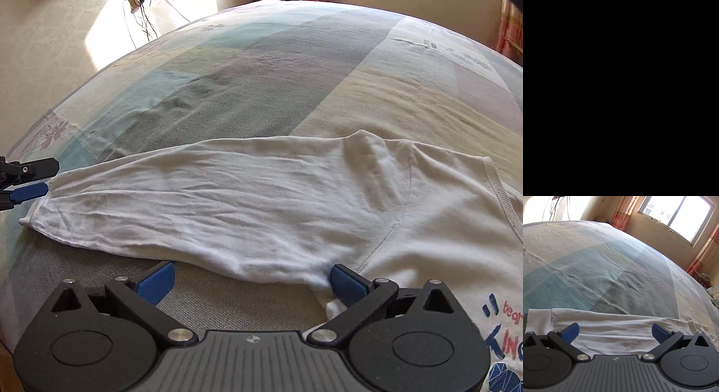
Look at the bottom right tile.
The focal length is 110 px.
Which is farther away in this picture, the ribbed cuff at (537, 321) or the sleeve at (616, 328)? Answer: sleeve
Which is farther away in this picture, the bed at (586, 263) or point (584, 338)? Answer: bed at (586, 263)
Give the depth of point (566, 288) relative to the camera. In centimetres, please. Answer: 21.9
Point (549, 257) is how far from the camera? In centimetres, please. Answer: 26.6
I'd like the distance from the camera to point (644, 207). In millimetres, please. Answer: 1861
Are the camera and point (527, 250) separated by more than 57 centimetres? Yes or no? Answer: No.
